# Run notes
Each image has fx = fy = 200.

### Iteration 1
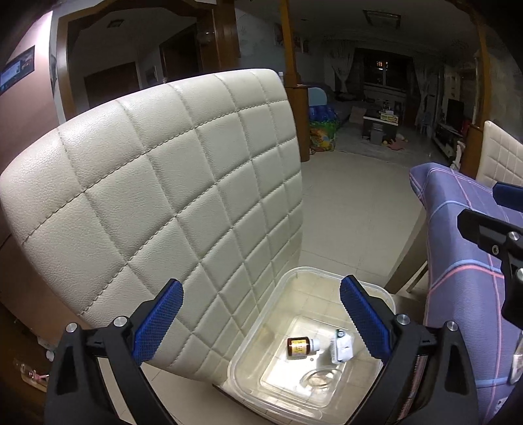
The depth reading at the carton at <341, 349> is 320 mm.
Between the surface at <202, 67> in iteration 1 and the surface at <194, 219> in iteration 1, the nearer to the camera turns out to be the surface at <194, 219> in iteration 1.

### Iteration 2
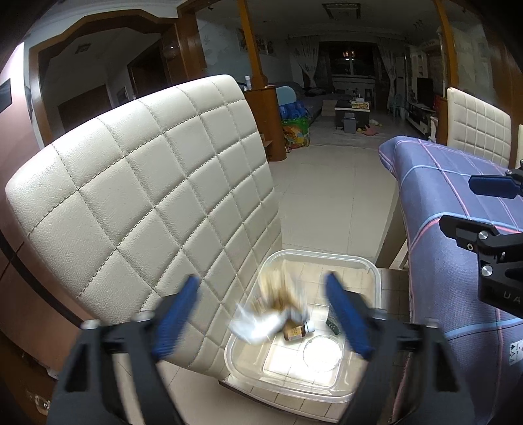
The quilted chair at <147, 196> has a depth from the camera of 187 mm.
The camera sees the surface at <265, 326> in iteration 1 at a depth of 322 mm.
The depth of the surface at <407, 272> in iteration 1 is 554 mm.
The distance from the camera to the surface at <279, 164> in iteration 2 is 2150 mm.
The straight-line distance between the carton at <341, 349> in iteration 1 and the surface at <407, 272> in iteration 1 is 431 mm.
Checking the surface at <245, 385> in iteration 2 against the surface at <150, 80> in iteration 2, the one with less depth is the surface at <245, 385> in iteration 2.
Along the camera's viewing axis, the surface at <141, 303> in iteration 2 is 165 mm out.
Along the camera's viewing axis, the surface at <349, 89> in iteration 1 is 4327 mm out.
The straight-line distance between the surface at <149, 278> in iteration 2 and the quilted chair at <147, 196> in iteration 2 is 86 mm.
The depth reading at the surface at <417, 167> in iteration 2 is 308 mm.
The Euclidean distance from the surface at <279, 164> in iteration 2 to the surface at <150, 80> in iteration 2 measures 2551 mm.
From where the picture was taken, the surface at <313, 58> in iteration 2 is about 4018 mm away.
